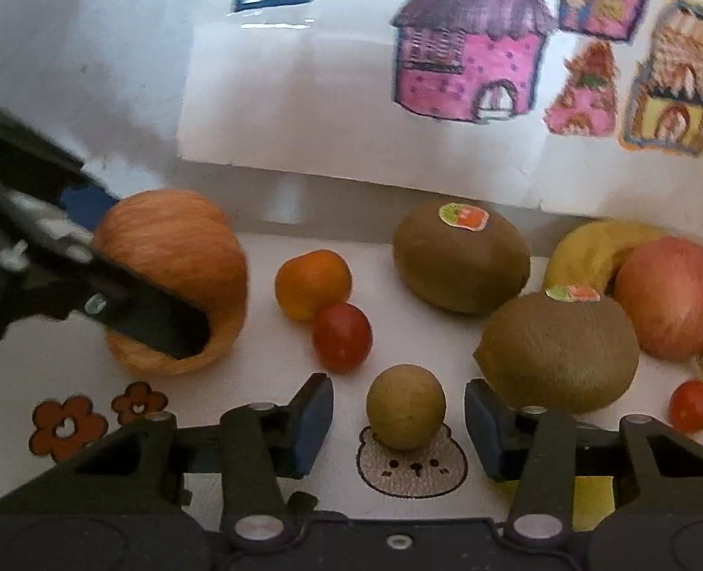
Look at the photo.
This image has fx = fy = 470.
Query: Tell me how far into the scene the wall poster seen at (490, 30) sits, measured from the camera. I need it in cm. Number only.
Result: 19.3
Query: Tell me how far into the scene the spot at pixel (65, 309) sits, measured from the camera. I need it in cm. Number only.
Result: 10.1
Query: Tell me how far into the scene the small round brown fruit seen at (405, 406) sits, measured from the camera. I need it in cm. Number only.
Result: 14.4
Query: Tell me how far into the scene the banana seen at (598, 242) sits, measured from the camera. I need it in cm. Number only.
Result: 23.1
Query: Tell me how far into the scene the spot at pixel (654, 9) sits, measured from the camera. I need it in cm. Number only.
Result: 18.3
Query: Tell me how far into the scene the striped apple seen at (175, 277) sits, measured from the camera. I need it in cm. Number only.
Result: 13.6
